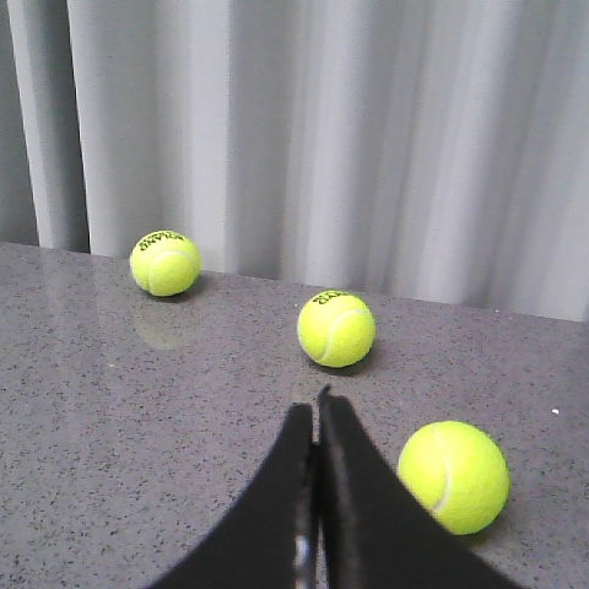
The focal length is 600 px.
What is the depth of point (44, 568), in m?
0.338
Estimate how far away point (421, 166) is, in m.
0.644
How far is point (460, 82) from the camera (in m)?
0.589
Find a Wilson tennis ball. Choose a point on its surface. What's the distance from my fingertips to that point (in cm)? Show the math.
Where the fingertips would meet: pixel (324, 446), depth ≈ 11.7 cm
Wilson tennis ball: pixel (163, 258), depth ≈ 58.9 cm
Ahead = object depth - fingertip depth = 58.9 - 11.7 = 47.2 cm
Right of the fingertips ≈ -14.4 cm
Down from the fingertips ≈ -5.3 cm
Total distance = √(ahead² + right² + down²) = √(47.2² + (-14.4)² + (-5.3)²) = 49.6 cm
